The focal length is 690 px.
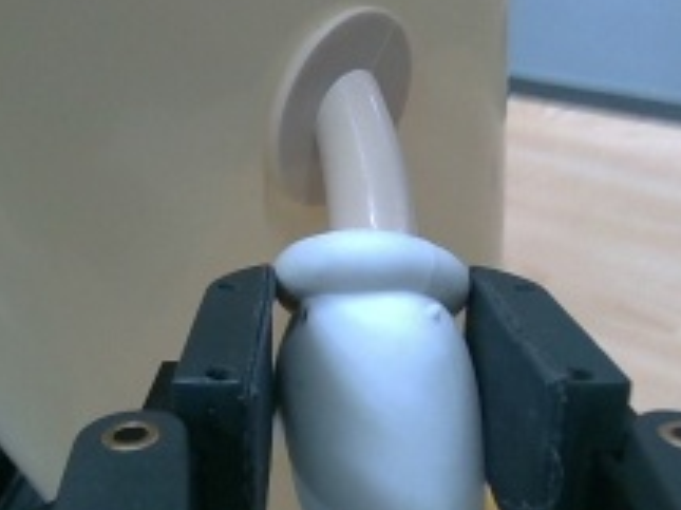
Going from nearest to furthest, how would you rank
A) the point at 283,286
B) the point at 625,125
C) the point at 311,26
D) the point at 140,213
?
the point at 283,286 → the point at 140,213 → the point at 311,26 → the point at 625,125

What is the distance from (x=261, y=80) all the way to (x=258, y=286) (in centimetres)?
5.9

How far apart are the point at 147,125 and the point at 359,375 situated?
0.194ft

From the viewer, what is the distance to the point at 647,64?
1.609m

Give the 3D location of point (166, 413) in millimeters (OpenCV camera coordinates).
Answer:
(-18, 17, 71)

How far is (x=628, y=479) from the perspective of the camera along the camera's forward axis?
0.230 feet

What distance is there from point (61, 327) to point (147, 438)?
0.203 ft

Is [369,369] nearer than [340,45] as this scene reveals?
Yes

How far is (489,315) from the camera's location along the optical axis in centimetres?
9.3

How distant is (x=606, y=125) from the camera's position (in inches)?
20.05

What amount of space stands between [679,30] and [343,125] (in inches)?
64.08

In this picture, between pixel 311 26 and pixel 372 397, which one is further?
pixel 311 26

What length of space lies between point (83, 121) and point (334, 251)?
4.5 centimetres

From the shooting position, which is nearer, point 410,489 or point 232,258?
point 410,489

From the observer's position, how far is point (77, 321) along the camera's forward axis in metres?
0.123

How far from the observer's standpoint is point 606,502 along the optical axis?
0.073 m

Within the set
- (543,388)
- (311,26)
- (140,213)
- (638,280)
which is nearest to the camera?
(543,388)

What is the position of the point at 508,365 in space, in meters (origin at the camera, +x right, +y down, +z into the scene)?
(0.021, 0.014, 0.086)

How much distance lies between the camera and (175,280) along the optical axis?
0.140m

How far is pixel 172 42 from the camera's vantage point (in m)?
0.114

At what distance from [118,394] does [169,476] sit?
3.42 inches

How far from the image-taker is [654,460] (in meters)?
0.067

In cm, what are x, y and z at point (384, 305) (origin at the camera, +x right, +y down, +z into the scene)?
(0.6, 0.7, 9.2)
